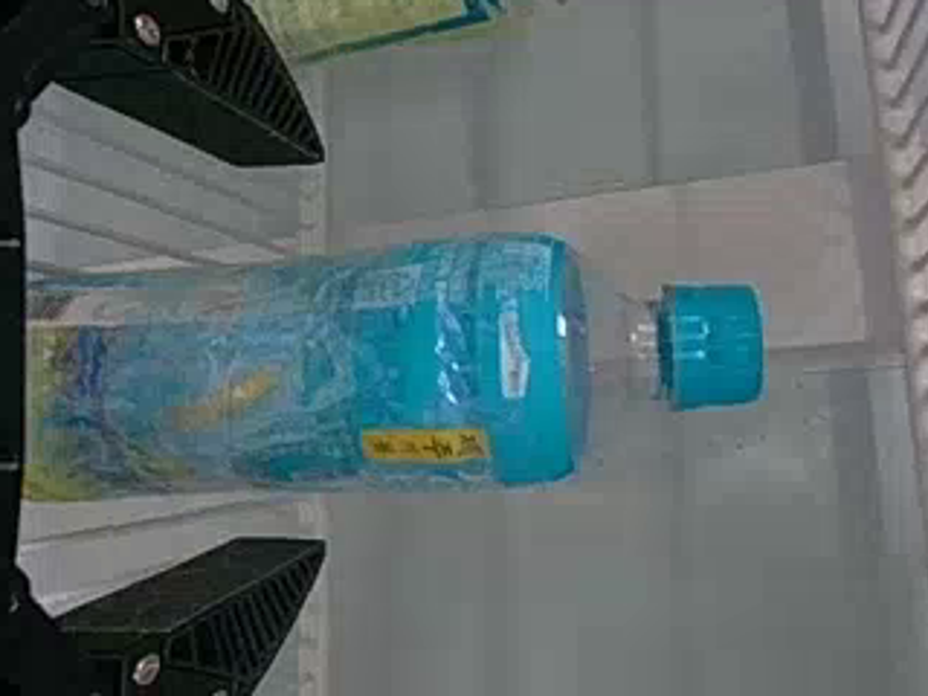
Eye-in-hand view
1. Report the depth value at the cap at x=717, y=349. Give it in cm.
about 14.1 centimetres
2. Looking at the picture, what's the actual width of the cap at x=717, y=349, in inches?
about 0.9 inches
